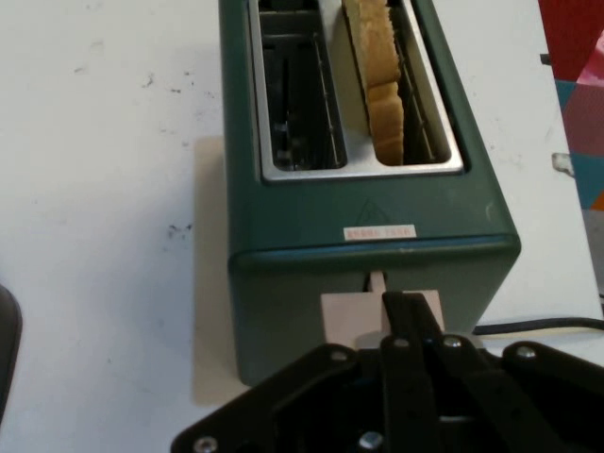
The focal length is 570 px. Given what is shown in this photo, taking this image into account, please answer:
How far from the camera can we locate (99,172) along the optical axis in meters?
0.475

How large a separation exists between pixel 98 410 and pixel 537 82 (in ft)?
1.547

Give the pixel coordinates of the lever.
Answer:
(349, 319)

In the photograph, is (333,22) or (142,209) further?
(142,209)

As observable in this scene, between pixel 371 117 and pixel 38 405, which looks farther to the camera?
pixel 38 405

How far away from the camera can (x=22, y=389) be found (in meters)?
0.374

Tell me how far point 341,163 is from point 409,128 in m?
0.064

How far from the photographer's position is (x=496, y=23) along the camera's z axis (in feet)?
1.960

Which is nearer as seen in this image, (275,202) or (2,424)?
(275,202)

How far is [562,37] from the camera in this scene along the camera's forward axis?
860 millimetres

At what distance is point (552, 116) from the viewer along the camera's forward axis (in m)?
0.523

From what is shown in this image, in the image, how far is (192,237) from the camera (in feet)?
1.451

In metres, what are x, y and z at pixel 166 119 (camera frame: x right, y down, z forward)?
(-0.121, -0.095, 0.511)

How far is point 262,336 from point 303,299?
4.4 cm

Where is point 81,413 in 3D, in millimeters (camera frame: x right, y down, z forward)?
(-140, 120, 366)

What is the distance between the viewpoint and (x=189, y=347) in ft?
1.285

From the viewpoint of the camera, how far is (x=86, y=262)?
427 millimetres

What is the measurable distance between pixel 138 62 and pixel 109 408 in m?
0.331
